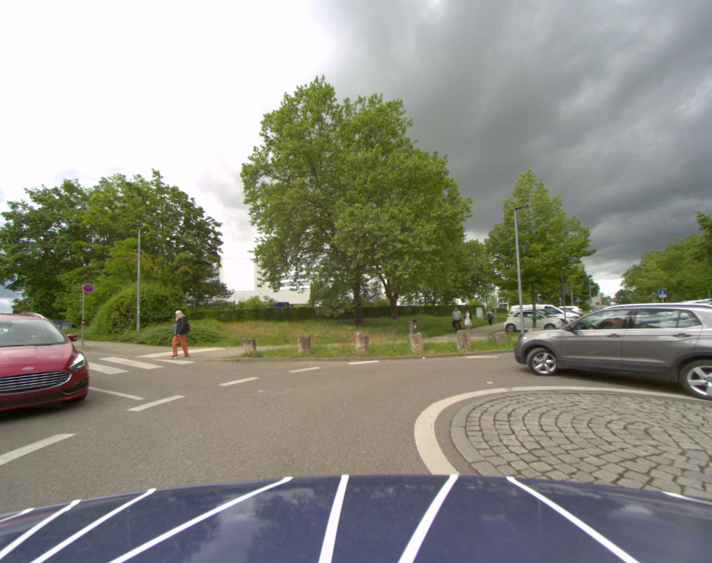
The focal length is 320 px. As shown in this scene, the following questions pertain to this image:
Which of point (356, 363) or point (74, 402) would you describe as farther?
point (356, 363)

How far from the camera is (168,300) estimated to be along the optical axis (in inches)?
703

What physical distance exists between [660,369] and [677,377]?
0.25 m

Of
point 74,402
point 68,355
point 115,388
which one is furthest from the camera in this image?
point 115,388

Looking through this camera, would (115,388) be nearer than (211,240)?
Yes

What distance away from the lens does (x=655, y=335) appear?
5.80m

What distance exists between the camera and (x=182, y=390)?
22.7 feet

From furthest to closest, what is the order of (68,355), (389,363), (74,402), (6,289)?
(6,289) > (389,363) > (68,355) > (74,402)

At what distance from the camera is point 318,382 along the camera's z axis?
25.1ft

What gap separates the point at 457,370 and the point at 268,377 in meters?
5.03

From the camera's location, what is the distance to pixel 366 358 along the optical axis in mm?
10210

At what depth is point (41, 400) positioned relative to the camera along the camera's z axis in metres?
4.58

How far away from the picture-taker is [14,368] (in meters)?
4.63

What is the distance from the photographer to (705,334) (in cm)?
538

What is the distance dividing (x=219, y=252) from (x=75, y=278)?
1228 cm

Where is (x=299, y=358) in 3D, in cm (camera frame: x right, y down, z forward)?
(-189, 258, 1038)

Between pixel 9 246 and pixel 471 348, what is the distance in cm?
3897

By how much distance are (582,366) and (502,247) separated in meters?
14.0

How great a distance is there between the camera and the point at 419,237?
1780 centimetres

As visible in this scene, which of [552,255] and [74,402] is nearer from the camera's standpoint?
[74,402]

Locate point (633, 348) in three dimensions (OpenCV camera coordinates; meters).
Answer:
(5.05, 1.24, 5.94)

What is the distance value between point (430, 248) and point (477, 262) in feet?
95.2

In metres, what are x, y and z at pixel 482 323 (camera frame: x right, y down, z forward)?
(11.51, 3.95, 29.58)
